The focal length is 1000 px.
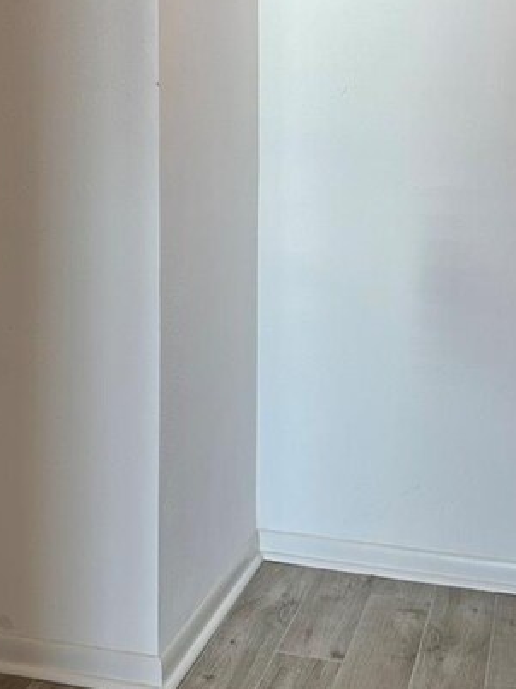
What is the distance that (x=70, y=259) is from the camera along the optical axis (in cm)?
216

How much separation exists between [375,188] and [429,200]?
15cm

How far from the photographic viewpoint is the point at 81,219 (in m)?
2.13

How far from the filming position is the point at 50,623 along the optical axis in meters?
2.35

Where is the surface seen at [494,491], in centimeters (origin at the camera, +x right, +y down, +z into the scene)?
(63, 38, 272)

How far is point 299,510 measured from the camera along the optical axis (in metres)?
2.90

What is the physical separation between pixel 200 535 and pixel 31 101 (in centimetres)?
110

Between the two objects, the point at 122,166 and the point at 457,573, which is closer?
the point at 122,166

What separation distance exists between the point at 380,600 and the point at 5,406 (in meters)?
1.12

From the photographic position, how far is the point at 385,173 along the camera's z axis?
2.63 meters

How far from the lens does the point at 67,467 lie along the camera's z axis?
7.45 ft

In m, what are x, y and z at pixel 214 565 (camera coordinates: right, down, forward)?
(-0.11, 0.54, 2.60)

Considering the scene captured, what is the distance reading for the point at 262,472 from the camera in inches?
115

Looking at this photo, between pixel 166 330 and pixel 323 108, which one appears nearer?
pixel 166 330

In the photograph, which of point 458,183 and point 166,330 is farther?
point 458,183

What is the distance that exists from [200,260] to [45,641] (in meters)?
0.92

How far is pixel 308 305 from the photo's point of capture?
2.78 metres

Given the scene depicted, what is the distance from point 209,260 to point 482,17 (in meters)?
0.94

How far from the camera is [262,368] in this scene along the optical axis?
2.85 m

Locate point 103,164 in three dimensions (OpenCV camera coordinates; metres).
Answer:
(-0.33, -0.38, 2.09)

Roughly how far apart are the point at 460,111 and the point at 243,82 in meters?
0.57
